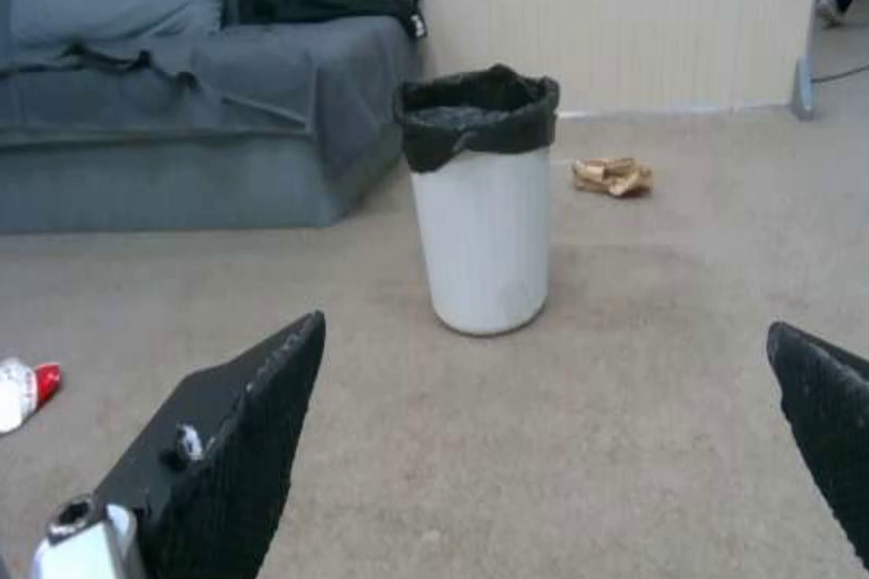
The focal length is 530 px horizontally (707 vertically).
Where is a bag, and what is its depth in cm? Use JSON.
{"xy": [462, 125], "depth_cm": 69.1}
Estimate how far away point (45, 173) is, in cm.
128.2
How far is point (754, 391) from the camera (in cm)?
68.8
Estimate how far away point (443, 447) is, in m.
0.663
